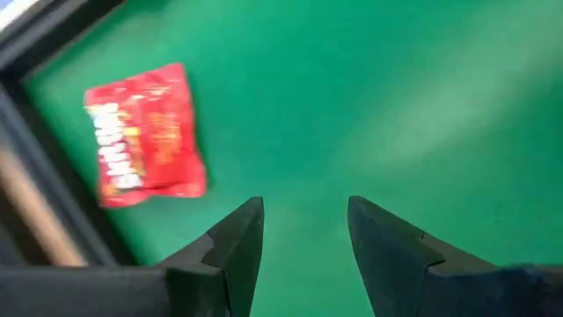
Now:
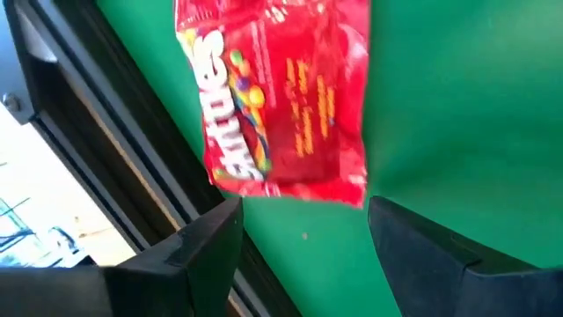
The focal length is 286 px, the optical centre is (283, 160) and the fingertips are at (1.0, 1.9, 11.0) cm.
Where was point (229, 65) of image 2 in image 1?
[119, 116]
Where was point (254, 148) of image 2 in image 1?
[135, 159]
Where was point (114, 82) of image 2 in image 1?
[40, 137]
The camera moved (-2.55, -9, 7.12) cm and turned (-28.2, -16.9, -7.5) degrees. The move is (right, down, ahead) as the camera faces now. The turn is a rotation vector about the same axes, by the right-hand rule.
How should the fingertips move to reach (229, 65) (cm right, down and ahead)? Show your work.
Same point in image 1: (119, 116)
Lens distortion: small
Without the rotation = (119, 116) rotated by (28.2, 16.9, 7.5) degrees = (212, -58)
Shift in y = -58 - 65 = -123 px
Pixels from centre = -58 - 160 = -218 px
Depth = (focal length * move down - pixels from centre * move ahead) / shift = (286 * (-9) - (-218) * 7.12) / (-123) = (-2574 - (-1552.16)) / (-123) = -1021.84 / (-123) = 8.3 cm
Right of the camera = (x - centre x) * depth / focal length = (229 - 283) * 8.3 / 286 = -1.6 cm
Down from the camera = (y - centre y) * depth / focal length = (65 - 160) * 8.3 / 286 = -2.8 cm
Offset = (right, down, depth) - fingertips = (-1.6, -2.8, 8.3) - (1.0, 1.9, 11.0) = (-2.6, -4.7, -2.7) cm
Between the fingers? no
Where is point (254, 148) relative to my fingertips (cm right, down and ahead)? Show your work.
Same point in image 1: (135, 159)
Lens distortion: small
Without the rotation = (135, 159) rotated by (28.2, 16.9, 7.5) degrees = (229, -2)
Shift in y = -2 - 148 = -150 px
Pixels from centre = -2 - 160 = -162 px
Depth = (focal length * move down - pixels from centre * move ahead) / shift = (286 * (-9) - (-162) * 7.12) / (-150) = (-2574 - (-1153.44)) / (-150) = -1420.56 / (-150) = 9.5 cm
Right of the camera = (x - centre x) * depth / focal length = (254 - 283) * 9.5 / 286 = -1.0 cm
Down from the camera = (y - centre y) * depth / focal length = (148 - 160) * 9.5 / 286 = -0.4 cm
Offset = (right, down, depth) - fingertips = (-1.0, -0.4, 9.5) - (1.0, 1.9, 11.0) = (-2.0, -2.3, -1.5) cm
Between the fingers? no
